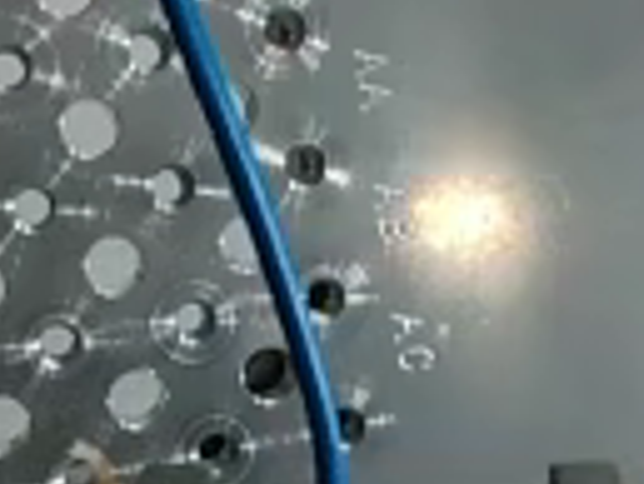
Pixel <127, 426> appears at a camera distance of 22.1 cm.
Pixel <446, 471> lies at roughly 23.2 cm from the camera.
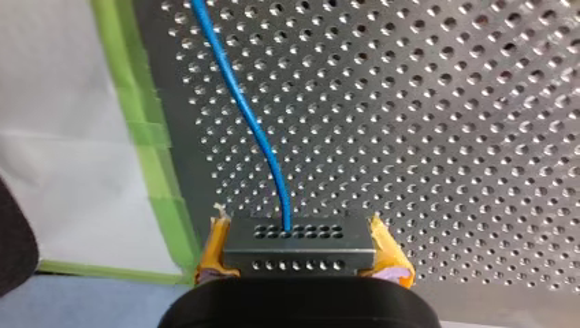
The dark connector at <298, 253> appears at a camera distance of 10.9 cm.
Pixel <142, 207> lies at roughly 47.2 cm from the camera.
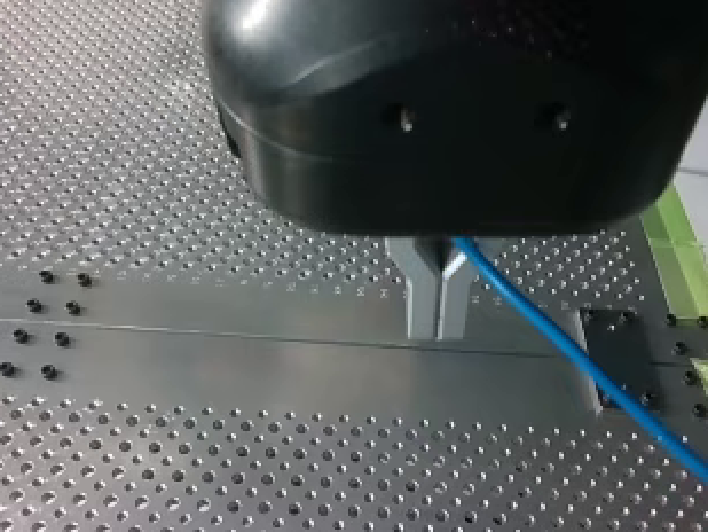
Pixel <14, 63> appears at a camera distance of 78.0 cm.
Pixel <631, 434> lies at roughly 52.2 cm from the camera.
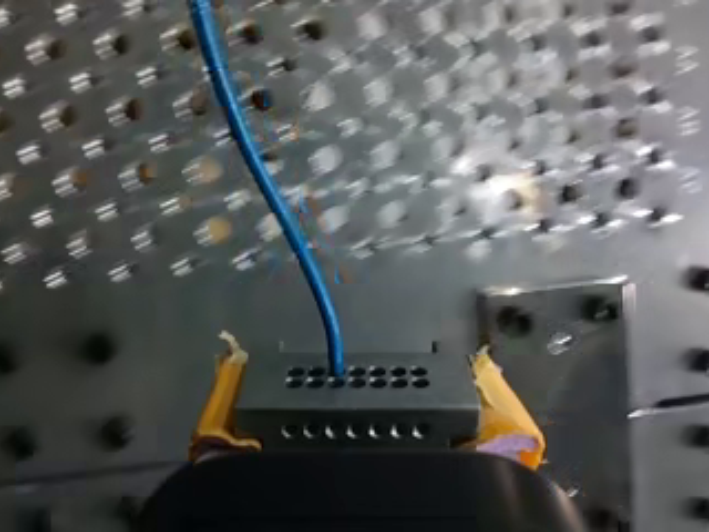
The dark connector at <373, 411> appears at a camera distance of 10.5 cm.
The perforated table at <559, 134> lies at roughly 22.5 cm from the camera.
